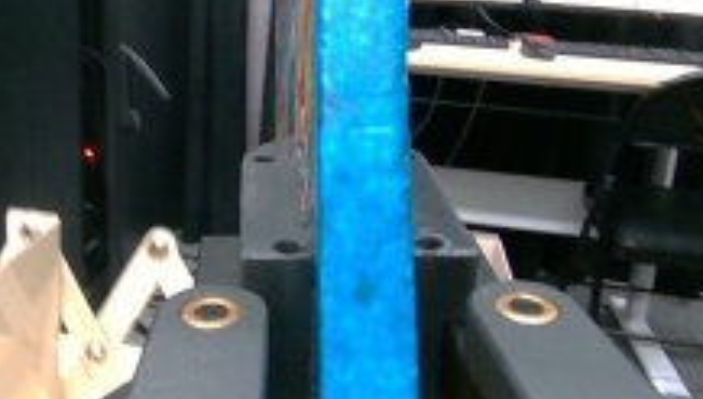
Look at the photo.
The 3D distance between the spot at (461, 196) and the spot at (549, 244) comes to 1.2 feet.
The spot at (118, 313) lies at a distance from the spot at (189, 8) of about 6.0 feet.
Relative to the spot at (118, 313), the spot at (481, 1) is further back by 4.8 feet.
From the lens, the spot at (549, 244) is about 6.9 feet away.
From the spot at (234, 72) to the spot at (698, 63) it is 3.8 feet.
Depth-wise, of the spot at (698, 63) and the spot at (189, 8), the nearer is the spot at (698, 63).
